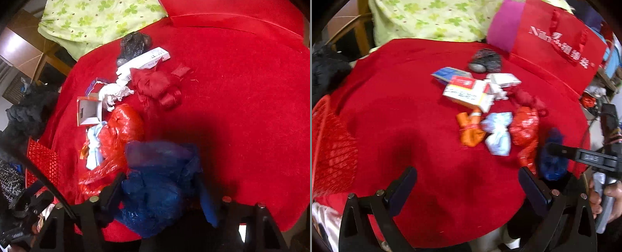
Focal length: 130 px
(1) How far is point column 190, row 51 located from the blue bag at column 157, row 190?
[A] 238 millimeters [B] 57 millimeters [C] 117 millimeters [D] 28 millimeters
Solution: [A]
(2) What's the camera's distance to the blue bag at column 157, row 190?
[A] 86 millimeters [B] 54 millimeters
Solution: [A]
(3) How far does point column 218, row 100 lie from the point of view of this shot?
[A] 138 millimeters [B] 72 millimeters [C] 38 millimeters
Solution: [A]
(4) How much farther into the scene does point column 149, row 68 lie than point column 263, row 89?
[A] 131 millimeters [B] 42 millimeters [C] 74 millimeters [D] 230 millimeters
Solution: [A]
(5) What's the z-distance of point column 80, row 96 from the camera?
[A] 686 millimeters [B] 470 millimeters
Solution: [B]
